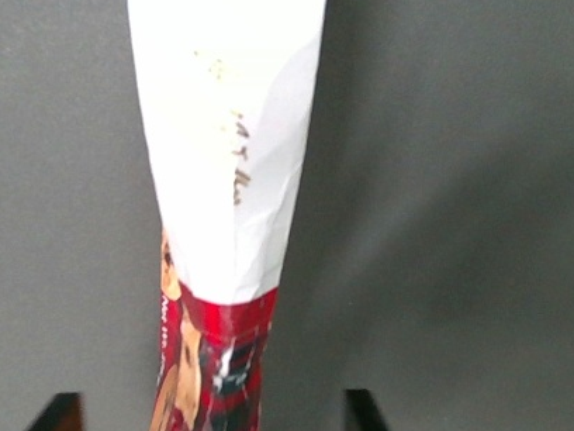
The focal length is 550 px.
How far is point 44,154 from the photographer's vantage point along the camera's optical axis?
19.9cm

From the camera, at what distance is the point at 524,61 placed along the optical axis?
0.637 feet

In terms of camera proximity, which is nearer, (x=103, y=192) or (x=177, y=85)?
(x=177, y=85)

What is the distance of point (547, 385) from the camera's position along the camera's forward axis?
0.236 m

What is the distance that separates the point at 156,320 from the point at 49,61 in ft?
0.353

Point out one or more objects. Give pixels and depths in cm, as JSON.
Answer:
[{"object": "box", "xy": [222, 161], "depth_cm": 10.6}]

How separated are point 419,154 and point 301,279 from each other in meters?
0.066

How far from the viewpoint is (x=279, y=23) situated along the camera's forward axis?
9.9 cm

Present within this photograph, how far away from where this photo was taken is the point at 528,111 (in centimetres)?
20.0

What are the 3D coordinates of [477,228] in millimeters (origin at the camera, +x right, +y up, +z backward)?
(72, -5, -213)

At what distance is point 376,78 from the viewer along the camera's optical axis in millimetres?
194

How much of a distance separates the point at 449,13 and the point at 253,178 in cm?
11.8

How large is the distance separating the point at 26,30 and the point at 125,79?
3.8cm

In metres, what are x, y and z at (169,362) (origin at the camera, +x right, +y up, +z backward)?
(-0.039, -0.049, -0.178)

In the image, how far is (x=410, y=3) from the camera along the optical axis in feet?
0.613

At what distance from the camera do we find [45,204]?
205 millimetres

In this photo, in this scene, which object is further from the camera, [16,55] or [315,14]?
[16,55]

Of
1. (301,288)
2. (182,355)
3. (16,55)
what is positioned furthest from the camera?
(301,288)
